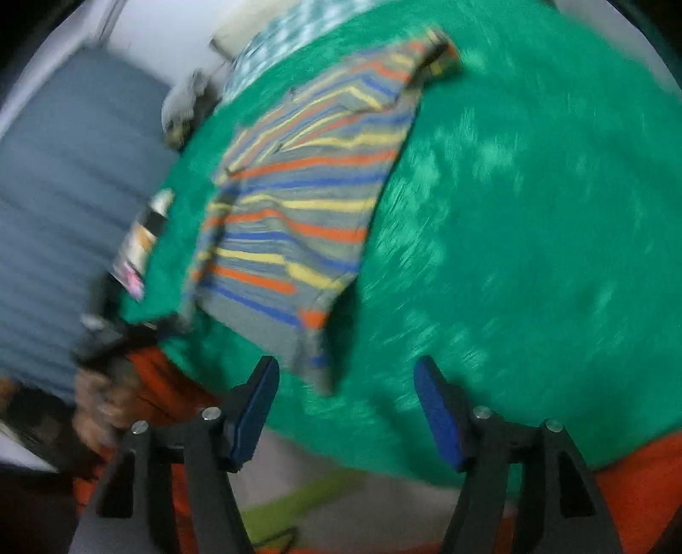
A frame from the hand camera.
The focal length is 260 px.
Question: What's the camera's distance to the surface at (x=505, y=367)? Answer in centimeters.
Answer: 11.6 cm

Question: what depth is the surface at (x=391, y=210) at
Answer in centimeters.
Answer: 18.9 cm

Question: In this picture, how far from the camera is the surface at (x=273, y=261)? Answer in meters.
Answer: 0.256 m

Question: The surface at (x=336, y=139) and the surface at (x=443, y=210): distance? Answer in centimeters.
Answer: 15.9 cm

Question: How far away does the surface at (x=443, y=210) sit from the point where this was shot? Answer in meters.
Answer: 0.164 m

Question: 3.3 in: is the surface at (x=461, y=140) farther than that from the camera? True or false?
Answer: true

